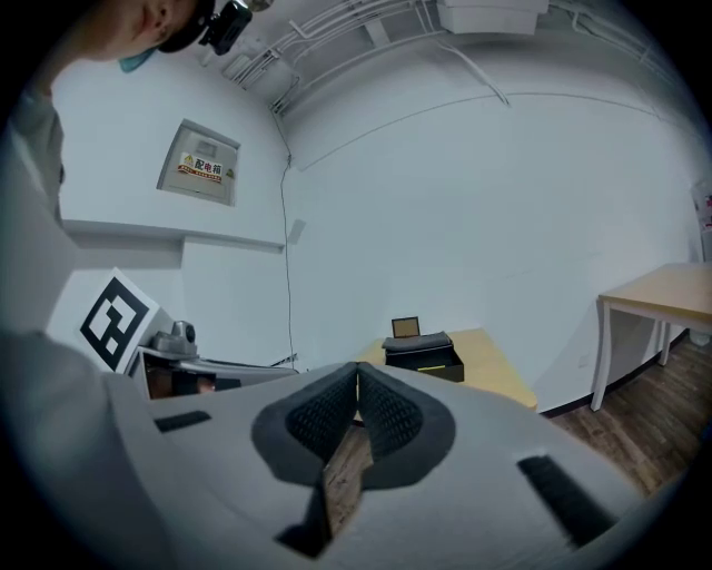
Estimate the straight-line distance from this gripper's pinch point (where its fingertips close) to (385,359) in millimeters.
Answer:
519

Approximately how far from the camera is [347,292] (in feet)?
3.507

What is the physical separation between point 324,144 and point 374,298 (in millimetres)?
1303

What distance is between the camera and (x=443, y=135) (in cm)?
77.1

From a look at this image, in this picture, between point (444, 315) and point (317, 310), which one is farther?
point (317, 310)

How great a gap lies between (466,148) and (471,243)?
1.908 feet

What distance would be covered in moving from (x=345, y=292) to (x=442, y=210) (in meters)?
0.747

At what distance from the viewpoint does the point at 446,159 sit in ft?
2.556

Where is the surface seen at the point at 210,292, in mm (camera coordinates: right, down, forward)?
(-764, 55, 713)

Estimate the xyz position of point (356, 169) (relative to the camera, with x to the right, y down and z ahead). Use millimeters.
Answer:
(-4, -770, 1030)

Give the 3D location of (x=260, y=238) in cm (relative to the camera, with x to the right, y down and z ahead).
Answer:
(-63.3, -28.3, 99.9)

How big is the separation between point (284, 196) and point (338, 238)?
61.5cm

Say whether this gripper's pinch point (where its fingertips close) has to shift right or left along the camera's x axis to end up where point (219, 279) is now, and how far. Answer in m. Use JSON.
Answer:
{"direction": "left", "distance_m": 0.742}

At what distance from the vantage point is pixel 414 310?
0.887m

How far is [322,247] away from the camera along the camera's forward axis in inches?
45.49

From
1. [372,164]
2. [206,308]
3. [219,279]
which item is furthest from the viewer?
[372,164]

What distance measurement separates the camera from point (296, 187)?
1.198m

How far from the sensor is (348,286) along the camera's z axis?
1064 mm

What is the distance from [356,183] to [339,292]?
741 millimetres

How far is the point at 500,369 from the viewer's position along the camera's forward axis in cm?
37.7

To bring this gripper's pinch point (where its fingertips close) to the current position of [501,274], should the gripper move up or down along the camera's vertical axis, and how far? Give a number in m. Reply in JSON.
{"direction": "up", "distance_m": 0.090}

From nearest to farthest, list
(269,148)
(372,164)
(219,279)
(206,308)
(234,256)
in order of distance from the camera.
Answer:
(206,308) → (219,279) → (234,256) → (372,164) → (269,148)

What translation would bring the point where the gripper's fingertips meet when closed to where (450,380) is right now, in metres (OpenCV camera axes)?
(0.271, 0.227, 0.295)

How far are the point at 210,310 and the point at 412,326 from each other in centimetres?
107.4

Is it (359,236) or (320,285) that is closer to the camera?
(359,236)

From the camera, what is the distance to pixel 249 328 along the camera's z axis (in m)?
0.869

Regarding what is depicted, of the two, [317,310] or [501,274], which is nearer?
[501,274]
